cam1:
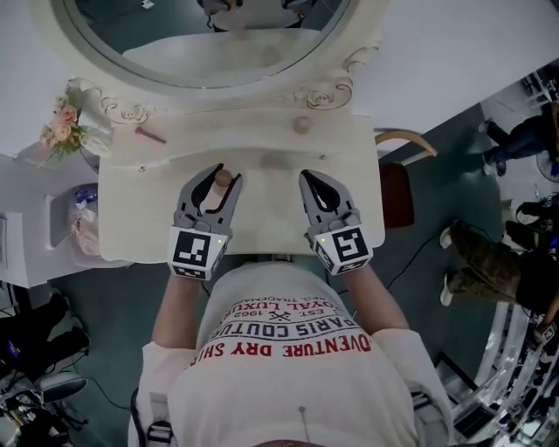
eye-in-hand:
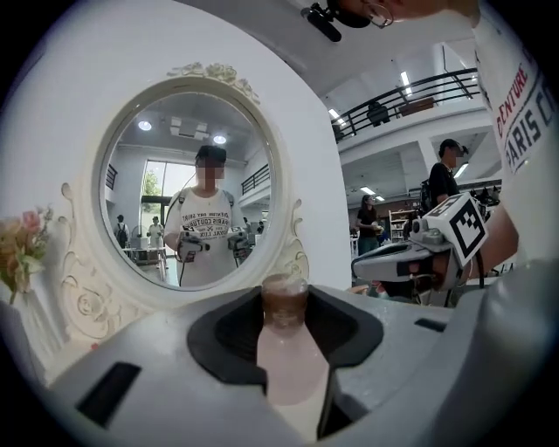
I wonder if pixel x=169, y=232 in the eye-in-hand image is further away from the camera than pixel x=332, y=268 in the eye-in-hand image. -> No
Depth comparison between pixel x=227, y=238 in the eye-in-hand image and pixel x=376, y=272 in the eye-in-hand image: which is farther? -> pixel x=227, y=238 in the eye-in-hand image
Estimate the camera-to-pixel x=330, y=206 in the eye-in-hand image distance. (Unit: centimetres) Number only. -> 63.1
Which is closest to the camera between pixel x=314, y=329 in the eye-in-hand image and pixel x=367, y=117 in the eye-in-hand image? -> pixel x=314, y=329 in the eye-in-hand image
